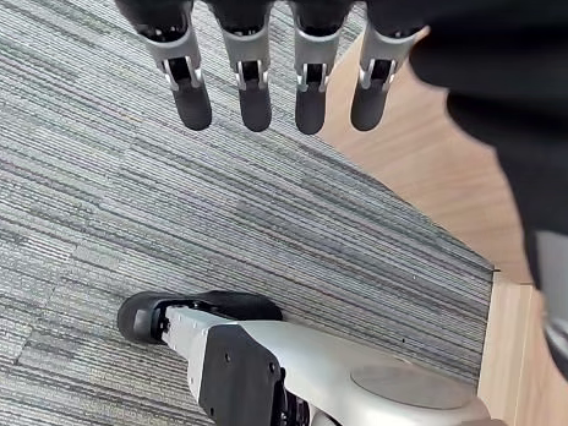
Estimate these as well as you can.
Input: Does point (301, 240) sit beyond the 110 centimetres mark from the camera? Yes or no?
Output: no
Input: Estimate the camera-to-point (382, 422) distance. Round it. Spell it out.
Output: sixteen centimetres
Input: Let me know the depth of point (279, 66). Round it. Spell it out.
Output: fifty-eight centimetres
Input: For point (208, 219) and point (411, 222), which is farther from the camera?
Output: point (411, 222)
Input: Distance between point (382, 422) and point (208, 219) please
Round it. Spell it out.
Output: thirty-seven centimetres
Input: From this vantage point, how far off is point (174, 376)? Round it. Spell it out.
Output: forty-five centimetres
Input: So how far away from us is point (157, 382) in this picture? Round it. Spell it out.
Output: forty-five centimetres
